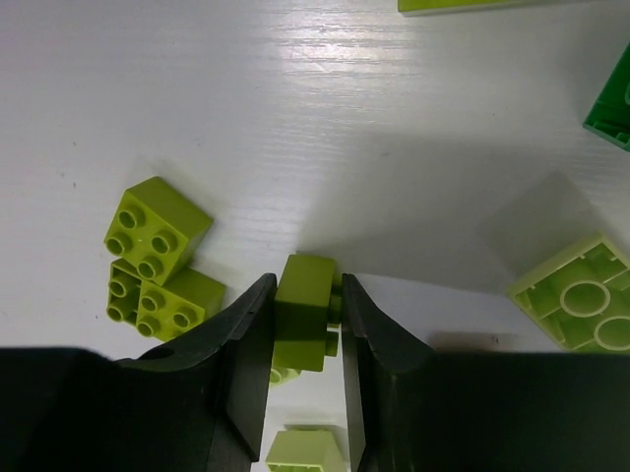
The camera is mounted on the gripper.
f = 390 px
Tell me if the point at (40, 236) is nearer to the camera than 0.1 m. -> no
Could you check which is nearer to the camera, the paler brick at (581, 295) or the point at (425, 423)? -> the point at (425, 423)
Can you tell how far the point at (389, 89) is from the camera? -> 0.125 m
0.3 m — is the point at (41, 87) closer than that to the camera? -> yes
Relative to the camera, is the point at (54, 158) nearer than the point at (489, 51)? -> no
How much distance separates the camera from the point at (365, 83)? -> 0.126 m
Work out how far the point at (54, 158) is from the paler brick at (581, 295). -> 0.217 m
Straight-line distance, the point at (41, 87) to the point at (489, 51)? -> 0.174 m
